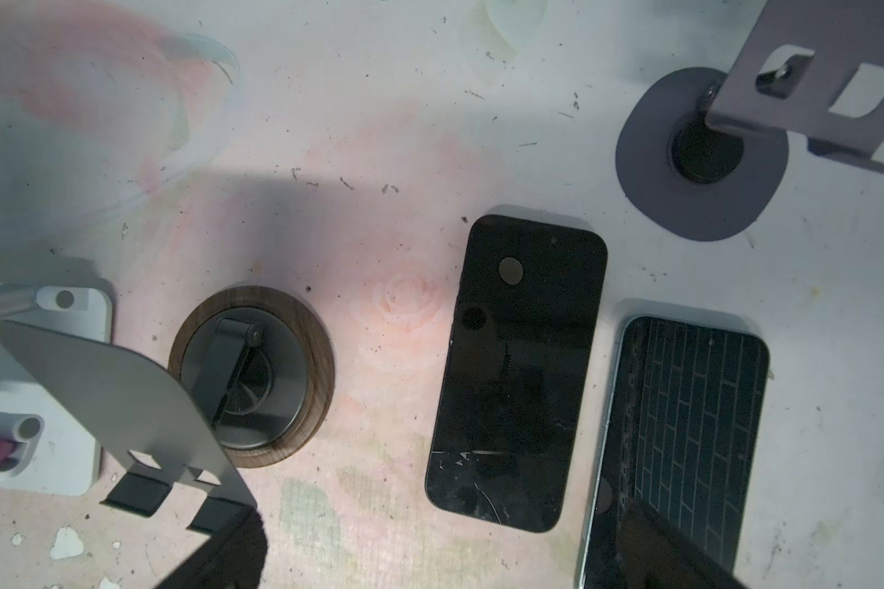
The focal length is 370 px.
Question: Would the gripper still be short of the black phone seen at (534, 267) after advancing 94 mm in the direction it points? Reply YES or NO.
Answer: YES

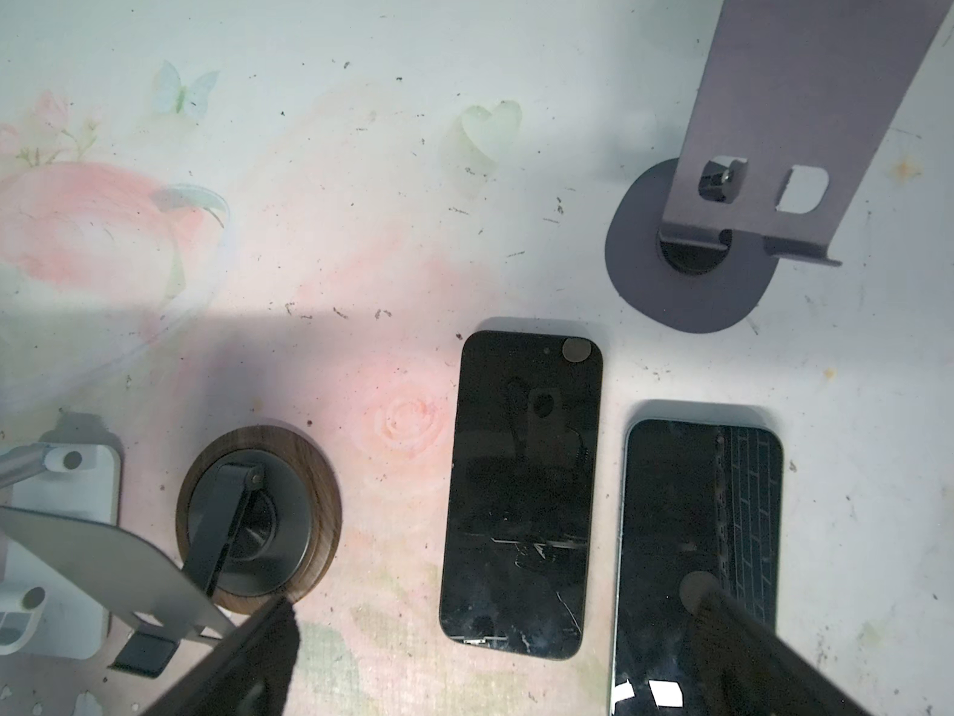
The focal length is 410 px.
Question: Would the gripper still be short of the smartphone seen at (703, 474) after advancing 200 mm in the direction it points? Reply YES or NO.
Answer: NO

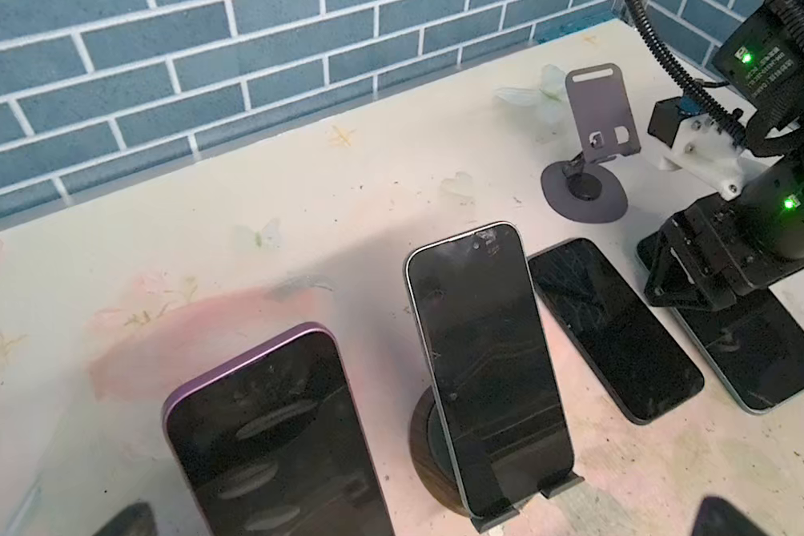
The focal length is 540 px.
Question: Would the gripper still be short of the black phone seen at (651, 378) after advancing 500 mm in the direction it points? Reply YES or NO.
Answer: NO

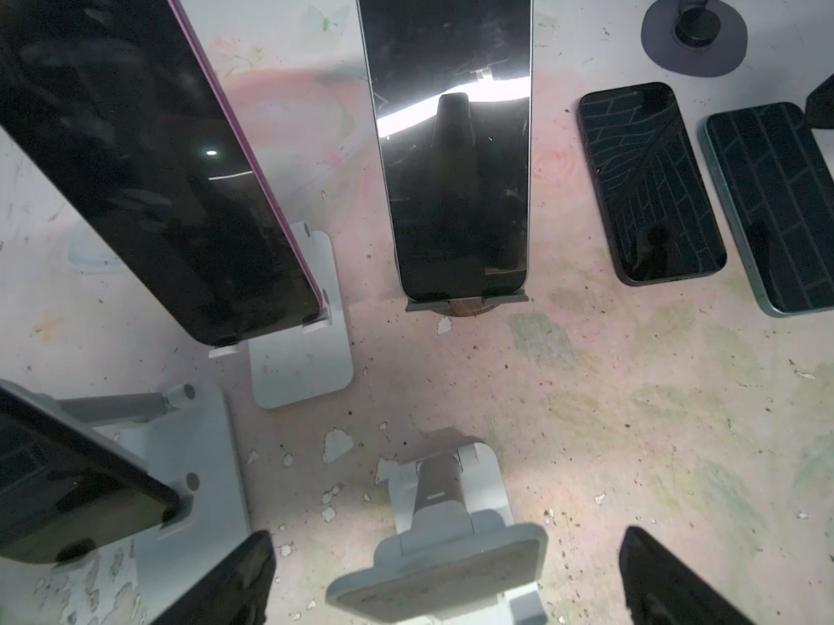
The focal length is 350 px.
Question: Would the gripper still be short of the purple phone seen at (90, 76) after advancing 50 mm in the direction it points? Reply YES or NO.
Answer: YES

